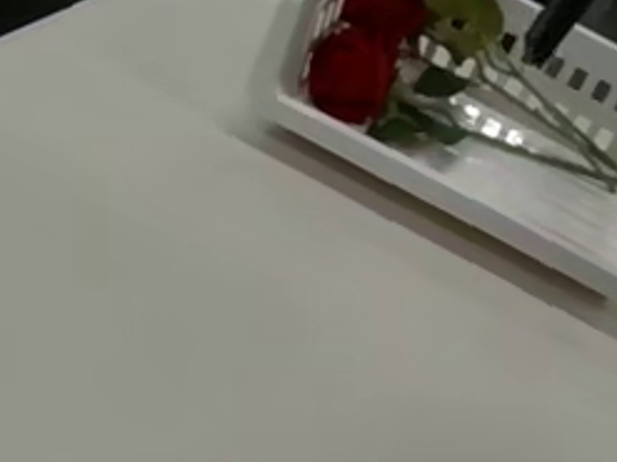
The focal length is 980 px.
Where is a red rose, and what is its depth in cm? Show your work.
Position in the image: (350, 76)
Opposite edges: (311, 63), (388, 85)
Span in pixels = sqrt((388 - 311)^2 + (85 - 63)^2) = 80 px
Physical span: about 6.6 cm
Depth = focal length * physical span / span in pixels = 980 * 6.6 / 80 = 80.8 cm
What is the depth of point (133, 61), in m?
0.79
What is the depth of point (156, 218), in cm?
63.9
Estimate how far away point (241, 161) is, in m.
0.73
